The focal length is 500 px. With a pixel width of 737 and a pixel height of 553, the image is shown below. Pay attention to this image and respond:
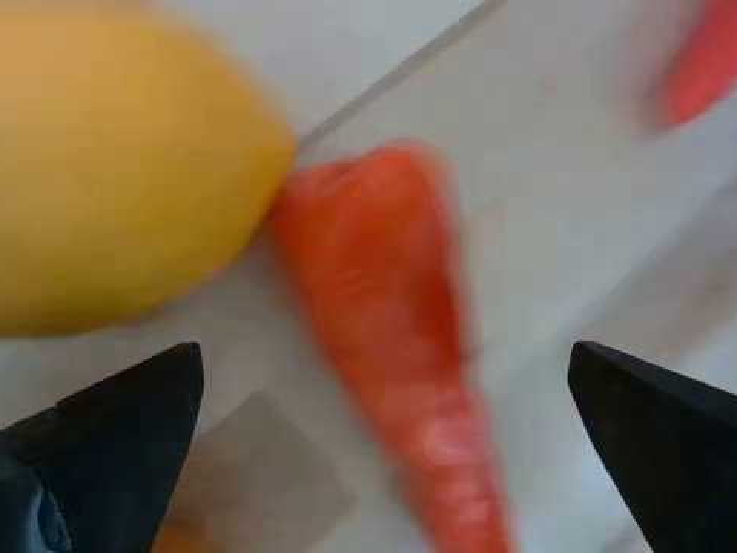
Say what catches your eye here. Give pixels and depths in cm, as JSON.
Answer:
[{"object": "lemon", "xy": [46, 162], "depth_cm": 6.7}, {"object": "carrot", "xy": [399, 338], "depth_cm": 10.3}]

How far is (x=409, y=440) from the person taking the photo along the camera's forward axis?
0.11 meters

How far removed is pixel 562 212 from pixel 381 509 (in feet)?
0.34

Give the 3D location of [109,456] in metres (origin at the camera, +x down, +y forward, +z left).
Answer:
(0.027, 0.070, 0.038)

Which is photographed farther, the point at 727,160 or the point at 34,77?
the point at 727,160

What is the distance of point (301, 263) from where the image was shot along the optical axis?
9.6cm

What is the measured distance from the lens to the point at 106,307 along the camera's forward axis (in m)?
0.08

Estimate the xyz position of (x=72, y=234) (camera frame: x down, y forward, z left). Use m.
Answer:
(-0.006, 0.070, 0.043)

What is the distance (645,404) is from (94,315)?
0.09m

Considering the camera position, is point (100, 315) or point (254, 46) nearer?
point (100, 315)

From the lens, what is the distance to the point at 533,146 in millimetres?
149

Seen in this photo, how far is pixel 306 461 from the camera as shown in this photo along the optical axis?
138mm

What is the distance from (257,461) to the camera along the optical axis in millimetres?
133

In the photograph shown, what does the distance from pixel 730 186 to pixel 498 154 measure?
0.09 metres

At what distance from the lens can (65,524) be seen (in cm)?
6.1

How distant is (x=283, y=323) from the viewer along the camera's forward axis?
13.1cm

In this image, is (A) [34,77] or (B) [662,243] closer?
(A) [34,77]

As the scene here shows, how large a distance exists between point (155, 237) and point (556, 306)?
0.12m
